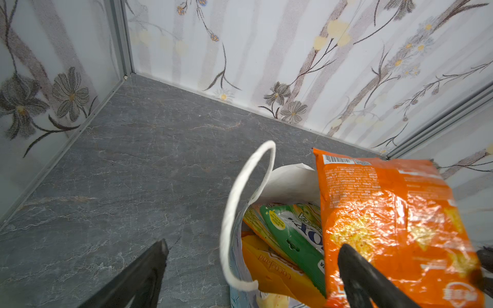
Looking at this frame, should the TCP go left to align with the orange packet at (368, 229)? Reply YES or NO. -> NO
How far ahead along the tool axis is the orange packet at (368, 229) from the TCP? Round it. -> Still 5 cm.
